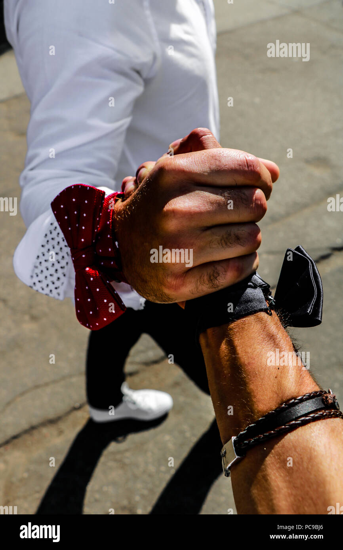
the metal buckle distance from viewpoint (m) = 0.402
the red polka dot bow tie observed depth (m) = 0.488
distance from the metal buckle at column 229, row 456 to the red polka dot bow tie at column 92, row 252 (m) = 0.183
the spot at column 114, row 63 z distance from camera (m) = 0.492
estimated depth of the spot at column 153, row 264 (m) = 0.439
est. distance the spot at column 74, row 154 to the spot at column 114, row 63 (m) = 0.075
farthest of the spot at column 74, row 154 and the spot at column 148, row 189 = spot at column 74, row 154
